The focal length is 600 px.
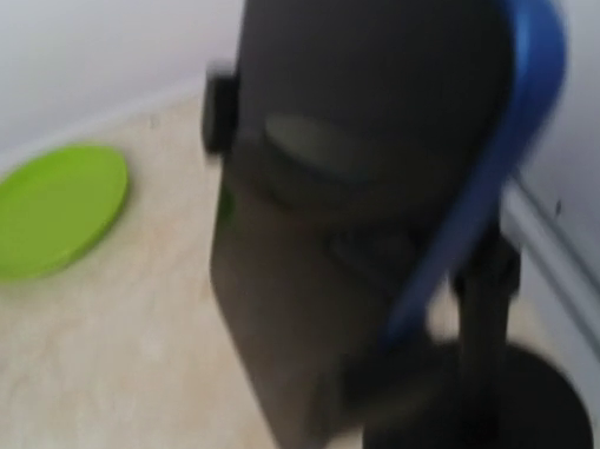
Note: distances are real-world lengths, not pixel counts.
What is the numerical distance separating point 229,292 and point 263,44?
0.080 meters

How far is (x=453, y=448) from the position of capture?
0.884ft

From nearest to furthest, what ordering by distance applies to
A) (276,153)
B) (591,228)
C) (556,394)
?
(276,153), (556,394), (591,228)

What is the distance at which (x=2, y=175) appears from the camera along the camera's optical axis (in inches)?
21.38

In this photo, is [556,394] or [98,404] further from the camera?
[98,404]

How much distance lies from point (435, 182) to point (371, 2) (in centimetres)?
2.7

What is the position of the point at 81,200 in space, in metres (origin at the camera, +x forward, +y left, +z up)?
(0.470, 0.176, 0.020)

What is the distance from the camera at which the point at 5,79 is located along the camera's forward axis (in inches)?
20.45

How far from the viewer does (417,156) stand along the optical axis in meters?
0.077

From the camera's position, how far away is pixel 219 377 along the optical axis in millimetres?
341

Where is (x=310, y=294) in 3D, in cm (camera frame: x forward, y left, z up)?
(11.7, -0.2, -1.4)

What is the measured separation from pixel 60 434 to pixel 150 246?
149mm

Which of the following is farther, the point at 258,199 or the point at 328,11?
the point at 258,199

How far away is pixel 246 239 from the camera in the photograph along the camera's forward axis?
0.487 ft

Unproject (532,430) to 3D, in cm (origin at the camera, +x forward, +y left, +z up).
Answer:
(26.7, -11.1, -9.7)

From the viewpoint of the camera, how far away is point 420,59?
7.3 centimetres

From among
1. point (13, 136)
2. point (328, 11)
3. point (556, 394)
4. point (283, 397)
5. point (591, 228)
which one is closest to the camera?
point (328, 11)

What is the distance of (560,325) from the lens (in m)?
0.323

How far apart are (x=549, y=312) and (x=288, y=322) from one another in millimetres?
251

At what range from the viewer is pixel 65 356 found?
37.4 centimetres

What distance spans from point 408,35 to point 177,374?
30.9 cm

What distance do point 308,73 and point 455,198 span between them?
0.040 metres

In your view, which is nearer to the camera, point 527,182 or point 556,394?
point 556,394
